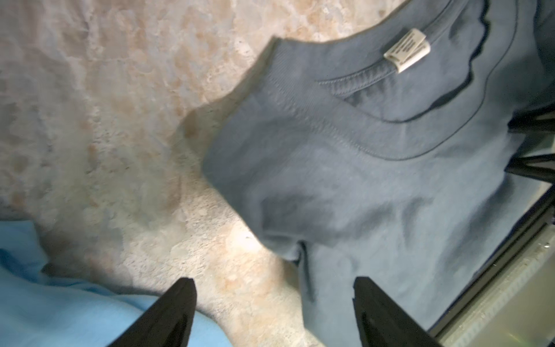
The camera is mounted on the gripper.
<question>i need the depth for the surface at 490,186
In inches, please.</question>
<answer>Its depth is about 7.5 inches.</answer>
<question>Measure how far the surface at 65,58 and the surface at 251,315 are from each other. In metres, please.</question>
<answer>Estimated: 0.191 metres.</answer>
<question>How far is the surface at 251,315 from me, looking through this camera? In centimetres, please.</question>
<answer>Maybe 16.0 centimetres.</answer>
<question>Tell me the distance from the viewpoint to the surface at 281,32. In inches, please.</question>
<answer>4.5 inches, roughly.</answer>
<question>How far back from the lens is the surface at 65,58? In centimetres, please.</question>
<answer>About 9.1 centimetres.</answer>
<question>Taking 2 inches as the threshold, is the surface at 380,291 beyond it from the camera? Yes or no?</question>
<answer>yes</answer>
